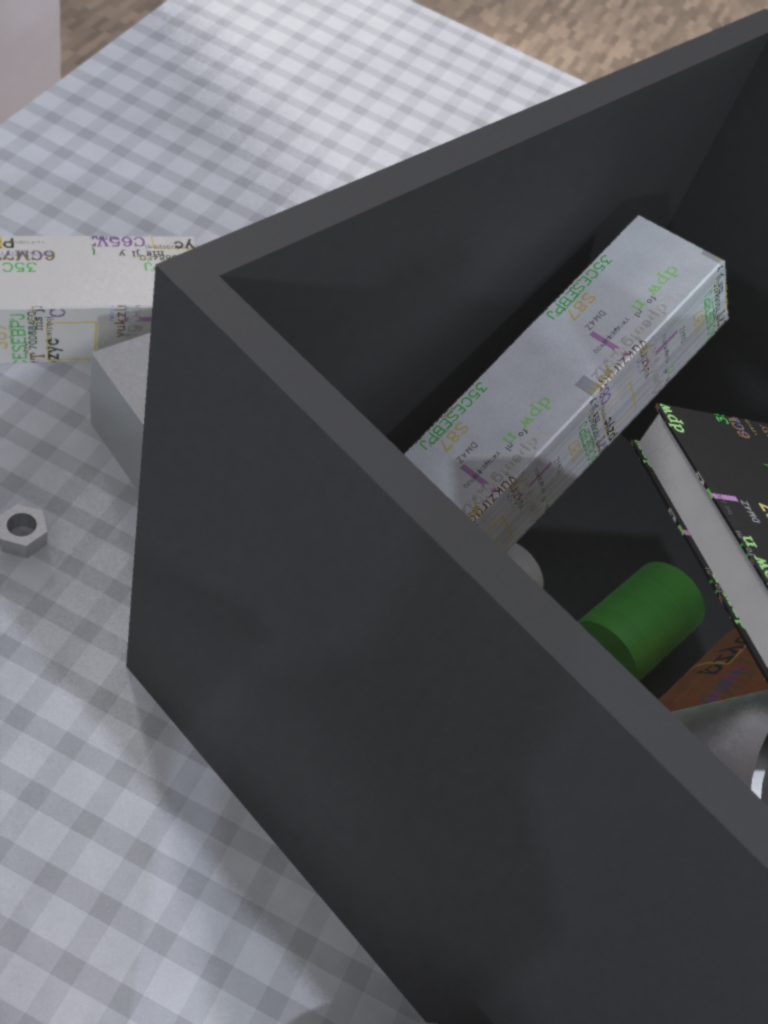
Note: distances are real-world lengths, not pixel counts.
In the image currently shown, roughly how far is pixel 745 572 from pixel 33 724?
0.280 metres

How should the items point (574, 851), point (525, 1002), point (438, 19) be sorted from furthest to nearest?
point (438, 19) > point (525, 1002) > point (574, 851)

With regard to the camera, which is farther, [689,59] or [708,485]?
[689,59]

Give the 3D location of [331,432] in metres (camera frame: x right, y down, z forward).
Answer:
(-0.012, -0.019, 0.262)

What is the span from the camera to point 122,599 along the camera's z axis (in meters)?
0.472

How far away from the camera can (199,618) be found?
37.3cm

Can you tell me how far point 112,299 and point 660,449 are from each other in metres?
0.297

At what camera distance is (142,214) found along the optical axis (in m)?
0.616

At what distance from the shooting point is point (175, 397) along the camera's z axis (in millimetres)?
309

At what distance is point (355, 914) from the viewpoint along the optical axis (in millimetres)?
399

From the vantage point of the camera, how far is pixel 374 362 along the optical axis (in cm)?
38.9

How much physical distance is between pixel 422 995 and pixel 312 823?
0.073 metres

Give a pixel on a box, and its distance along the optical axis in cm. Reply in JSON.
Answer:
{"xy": [574, 379], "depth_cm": 40.7}

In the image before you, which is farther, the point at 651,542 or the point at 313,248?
the point at 651,542

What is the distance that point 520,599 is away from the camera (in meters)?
0.245

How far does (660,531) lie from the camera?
0.559 m

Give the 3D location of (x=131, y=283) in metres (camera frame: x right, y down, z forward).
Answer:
(-0.122, -0.110, 0.530)

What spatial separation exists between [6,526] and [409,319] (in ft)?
0.667
